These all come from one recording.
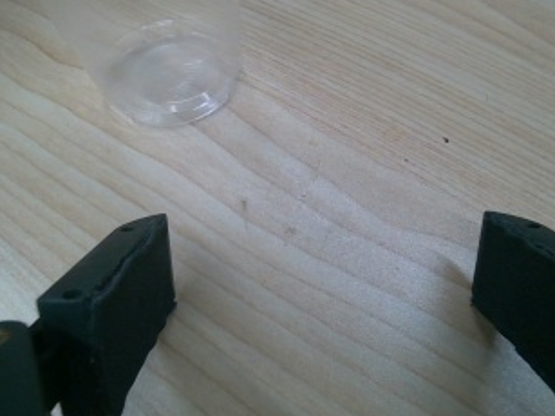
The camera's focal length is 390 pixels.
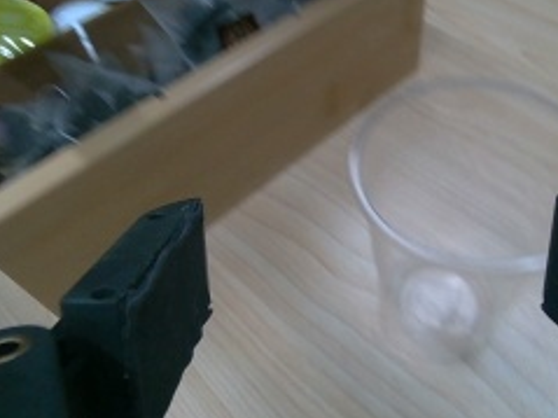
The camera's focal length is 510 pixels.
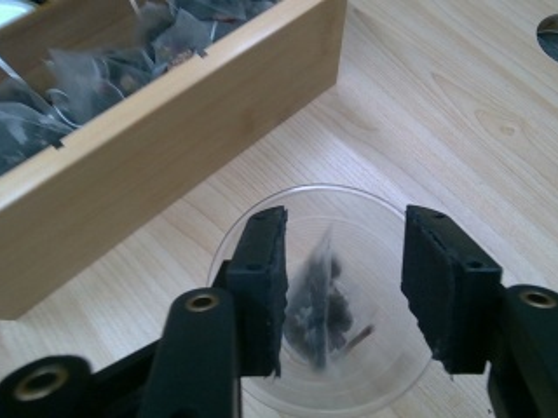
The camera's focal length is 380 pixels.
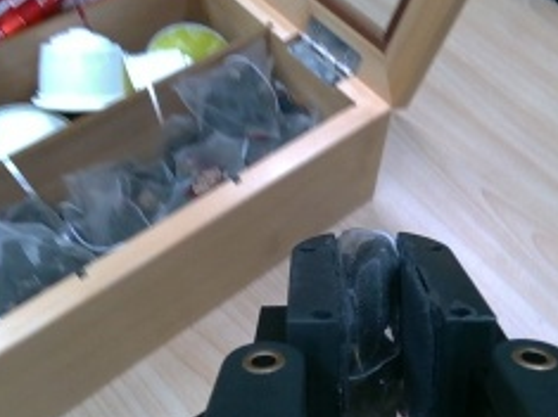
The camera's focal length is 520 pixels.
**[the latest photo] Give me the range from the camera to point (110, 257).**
Depth: 19.7 centimetres.

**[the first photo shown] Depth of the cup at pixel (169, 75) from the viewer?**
Looks like 13.6 centimetres.

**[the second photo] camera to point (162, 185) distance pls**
Depth: 21.2 centimetres.

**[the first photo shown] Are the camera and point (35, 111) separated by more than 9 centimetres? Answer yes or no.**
Yes

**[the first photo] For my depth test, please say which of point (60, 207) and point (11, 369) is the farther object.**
Farther: point (60, 207)

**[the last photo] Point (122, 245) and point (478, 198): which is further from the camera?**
That's point (478, 198).

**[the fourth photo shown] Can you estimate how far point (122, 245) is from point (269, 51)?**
I get 12.5 centimetres.

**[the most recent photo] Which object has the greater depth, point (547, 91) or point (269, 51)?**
Point (547, 91) is the more distant one.

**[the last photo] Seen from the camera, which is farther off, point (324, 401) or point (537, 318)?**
The more distant is point (537, 318).

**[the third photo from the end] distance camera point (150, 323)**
Approximately 7.4 centimetres.

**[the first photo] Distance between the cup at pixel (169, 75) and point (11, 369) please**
Roughly 10.8 centimetres.

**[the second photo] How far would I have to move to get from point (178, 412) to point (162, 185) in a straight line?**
Around 8.9 centimetres.

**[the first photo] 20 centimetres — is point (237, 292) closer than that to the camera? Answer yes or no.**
Yes

